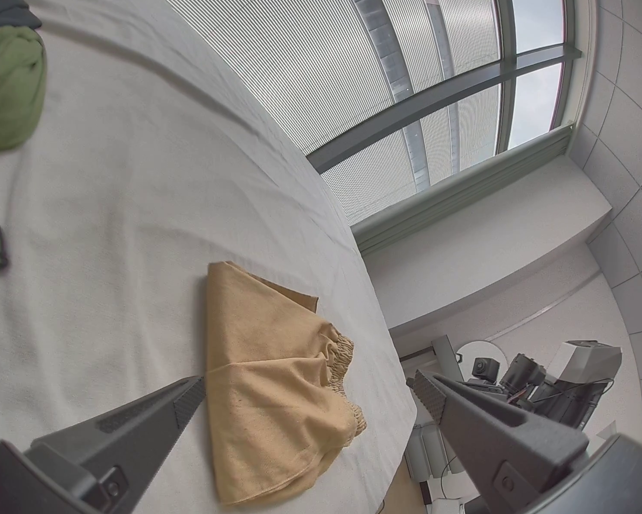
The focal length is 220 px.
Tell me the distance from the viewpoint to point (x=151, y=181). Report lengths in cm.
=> 19.9 cm.
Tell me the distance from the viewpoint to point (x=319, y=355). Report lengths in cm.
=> 27.9 cm.
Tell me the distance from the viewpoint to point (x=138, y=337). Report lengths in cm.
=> 13.2 cm.
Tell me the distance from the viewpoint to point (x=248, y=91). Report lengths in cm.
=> 82.6 cm.
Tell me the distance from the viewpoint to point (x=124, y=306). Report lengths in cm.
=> 13.1 cm.
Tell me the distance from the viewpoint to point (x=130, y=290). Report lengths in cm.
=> 14.1 cm.
